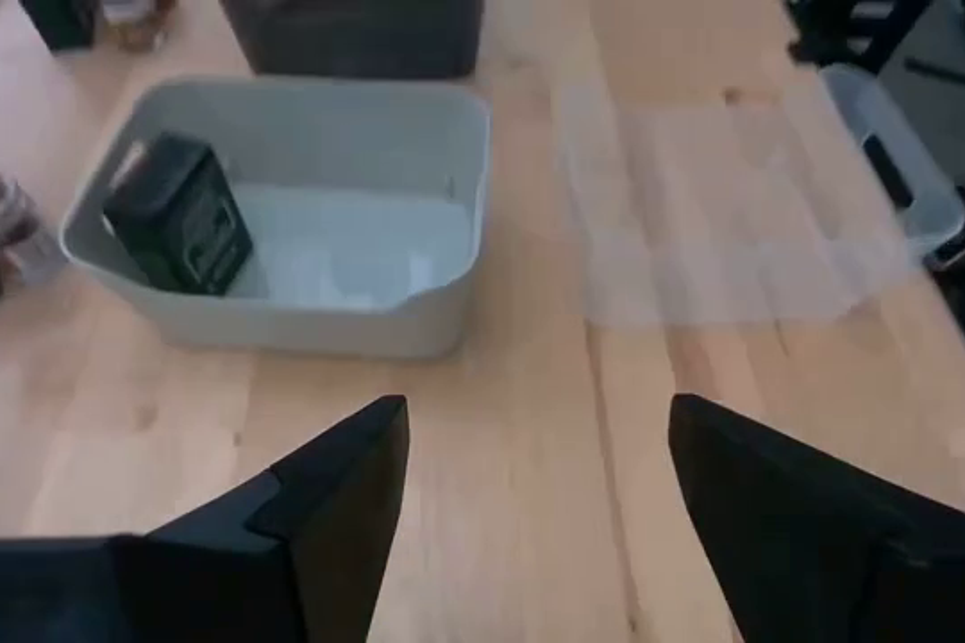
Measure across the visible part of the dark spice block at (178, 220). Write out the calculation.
Actual span ≈ 6.4 cm
Edges: (125, 248), (230, 195)
Apparent span = √((230 - 125)² + (248 - 195)²) = 118 px
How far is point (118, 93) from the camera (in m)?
0.433
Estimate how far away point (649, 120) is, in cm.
43.9
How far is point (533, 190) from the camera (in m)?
0.398
